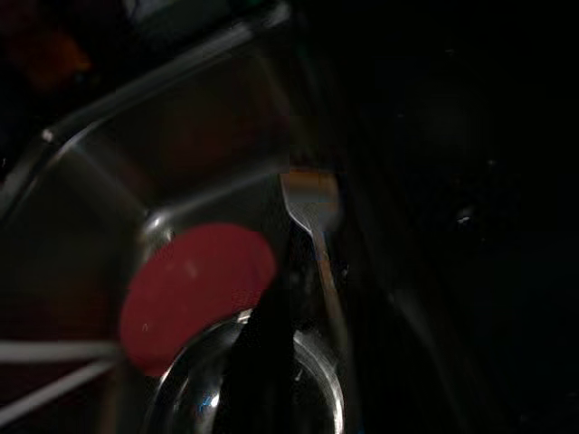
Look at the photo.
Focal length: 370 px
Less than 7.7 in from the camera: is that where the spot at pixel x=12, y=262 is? No.
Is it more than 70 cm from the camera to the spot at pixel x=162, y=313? No.
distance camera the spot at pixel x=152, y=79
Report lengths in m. It's about 0.425 m away.
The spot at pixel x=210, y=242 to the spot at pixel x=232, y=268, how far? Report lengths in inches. Around 2.2 in.
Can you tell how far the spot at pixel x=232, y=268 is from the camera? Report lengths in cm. About 44.1 cm from the camera.
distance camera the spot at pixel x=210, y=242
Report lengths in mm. It's roughly 476 mm from the lens.
